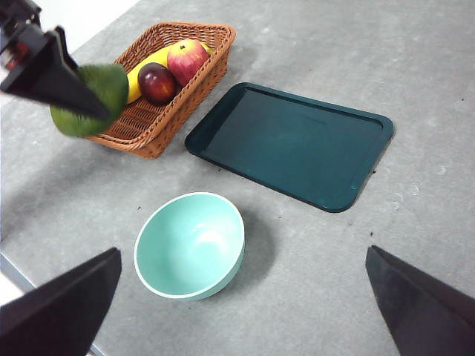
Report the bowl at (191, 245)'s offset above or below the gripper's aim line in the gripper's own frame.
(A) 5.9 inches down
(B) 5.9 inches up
(A)
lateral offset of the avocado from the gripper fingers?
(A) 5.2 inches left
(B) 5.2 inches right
(A)
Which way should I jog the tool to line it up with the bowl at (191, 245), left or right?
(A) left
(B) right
(A)
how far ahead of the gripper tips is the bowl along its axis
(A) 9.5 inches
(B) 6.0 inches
(A)
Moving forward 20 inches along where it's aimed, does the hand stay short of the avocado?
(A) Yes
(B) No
(B)
